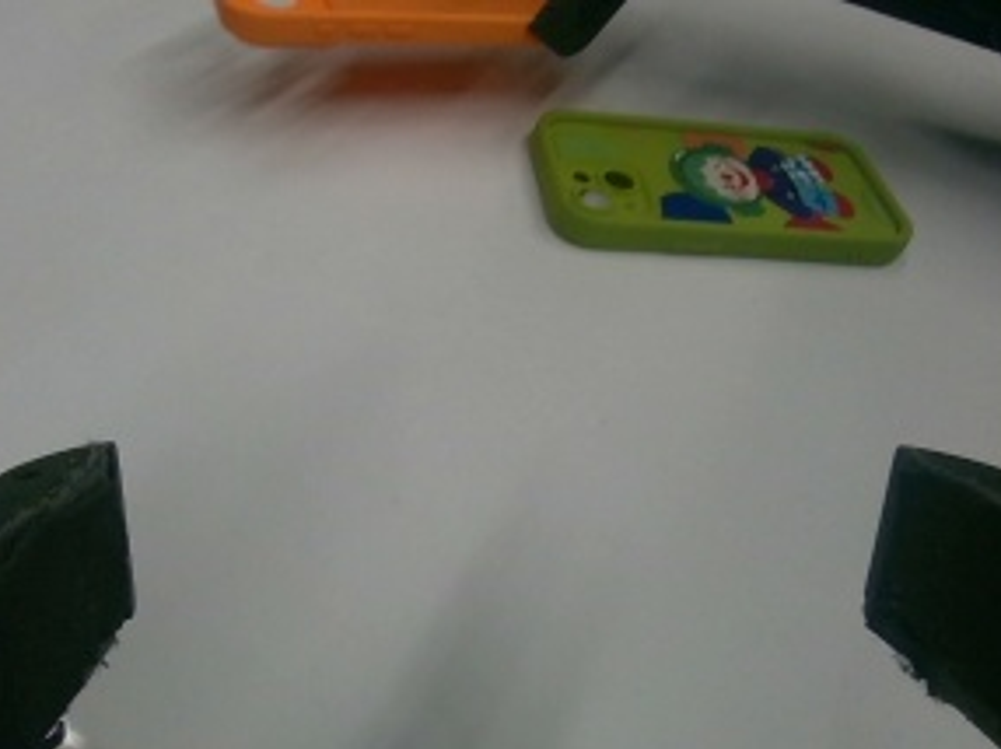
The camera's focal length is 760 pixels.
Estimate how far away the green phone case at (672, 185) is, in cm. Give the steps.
Real size ≈ 15.2 cm
Endpoints: (538, 176), (894, 200)
Apparent size = √((894 − 538)² + (200 − 176)²) = 357 px
Depth = focal length × real size / apparent size = 760 × 15.2 / 357 = 32.4 cm
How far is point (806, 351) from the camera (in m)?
0.272
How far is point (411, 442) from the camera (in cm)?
22.5
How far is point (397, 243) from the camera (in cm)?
27.6
